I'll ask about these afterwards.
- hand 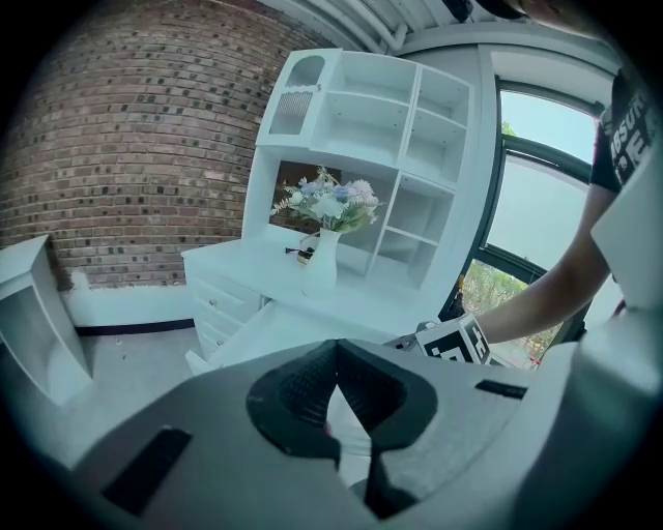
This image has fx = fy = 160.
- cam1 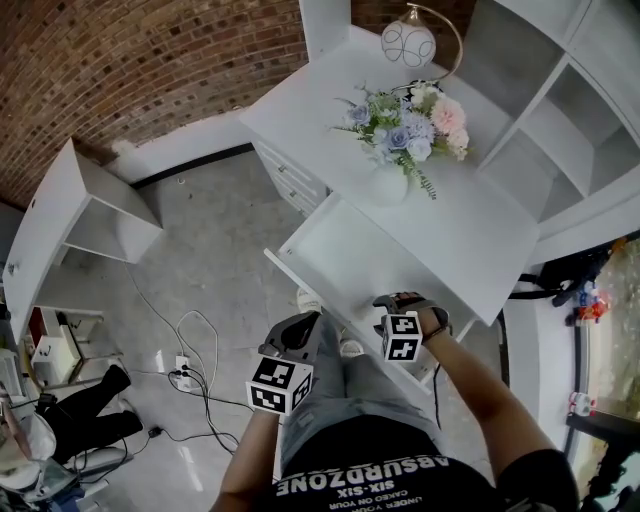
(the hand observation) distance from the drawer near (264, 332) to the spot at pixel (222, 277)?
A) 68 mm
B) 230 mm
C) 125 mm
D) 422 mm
B

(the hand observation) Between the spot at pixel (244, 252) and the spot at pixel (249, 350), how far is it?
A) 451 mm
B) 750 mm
A

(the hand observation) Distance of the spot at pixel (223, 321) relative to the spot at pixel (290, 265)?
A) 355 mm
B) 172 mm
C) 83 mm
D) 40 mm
A

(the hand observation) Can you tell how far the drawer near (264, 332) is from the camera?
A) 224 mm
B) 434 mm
B

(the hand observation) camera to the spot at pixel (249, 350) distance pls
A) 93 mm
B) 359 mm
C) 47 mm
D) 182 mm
B

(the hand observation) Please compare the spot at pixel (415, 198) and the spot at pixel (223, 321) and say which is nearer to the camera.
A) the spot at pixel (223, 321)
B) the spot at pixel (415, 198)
A

